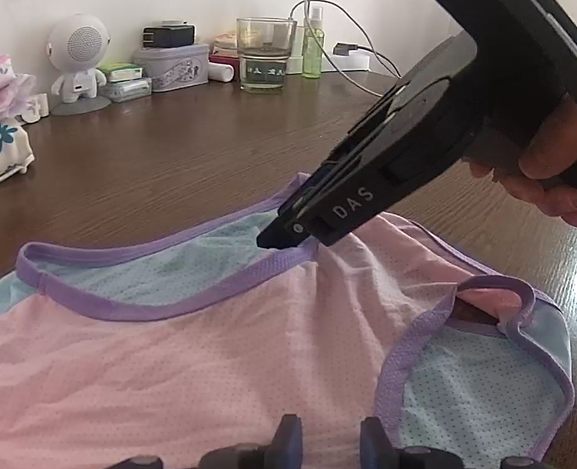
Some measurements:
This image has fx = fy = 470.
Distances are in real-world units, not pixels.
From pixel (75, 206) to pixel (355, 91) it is 19.8 in.
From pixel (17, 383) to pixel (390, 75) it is 37.8 in.
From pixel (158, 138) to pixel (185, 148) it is 1.9 in.
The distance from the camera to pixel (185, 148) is 16.9 in.
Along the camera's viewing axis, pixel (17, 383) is 6.5 in out.
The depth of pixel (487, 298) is 8.8 in.
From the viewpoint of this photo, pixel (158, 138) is 18.0 in away.
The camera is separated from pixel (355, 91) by 27.8 in.
